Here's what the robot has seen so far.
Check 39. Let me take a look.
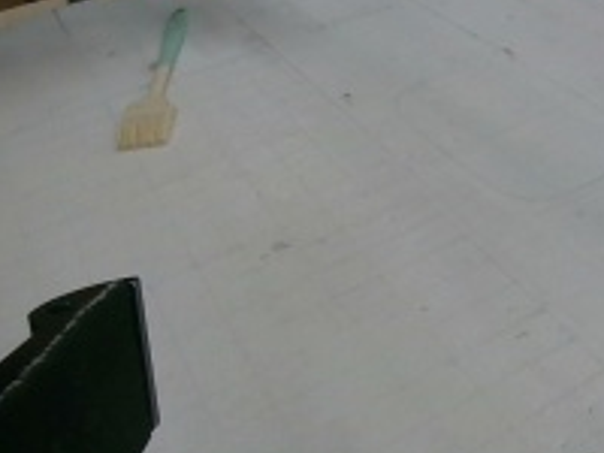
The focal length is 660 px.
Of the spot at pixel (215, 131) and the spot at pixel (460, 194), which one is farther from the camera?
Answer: the spot at pixel (215, 131)
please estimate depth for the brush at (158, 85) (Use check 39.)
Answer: 19.1 inches
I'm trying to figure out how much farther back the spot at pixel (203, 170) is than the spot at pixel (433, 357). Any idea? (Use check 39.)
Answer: 5.3 inches
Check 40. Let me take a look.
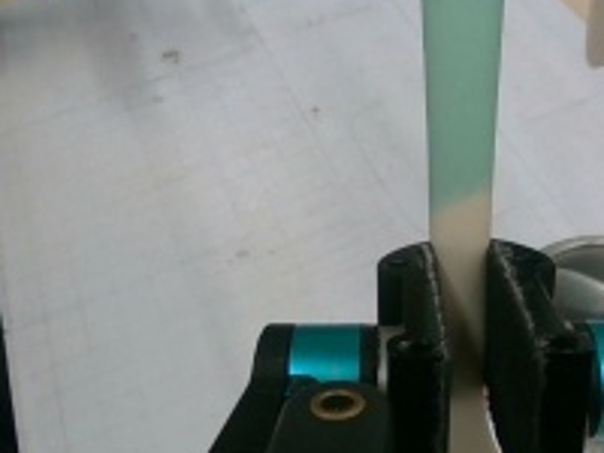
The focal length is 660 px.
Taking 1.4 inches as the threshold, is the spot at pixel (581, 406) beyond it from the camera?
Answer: yes
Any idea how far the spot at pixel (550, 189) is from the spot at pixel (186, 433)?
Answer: 11.4 inches
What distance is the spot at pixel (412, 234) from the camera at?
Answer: 17.6 inches
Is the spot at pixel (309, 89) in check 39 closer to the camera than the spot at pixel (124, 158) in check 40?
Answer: yes
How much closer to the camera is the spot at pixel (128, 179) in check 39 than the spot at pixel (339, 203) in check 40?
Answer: 2.9 inches
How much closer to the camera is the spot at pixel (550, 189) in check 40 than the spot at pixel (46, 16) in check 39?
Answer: 6.9 inches
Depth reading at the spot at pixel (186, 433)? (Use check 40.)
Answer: 15.3 inches
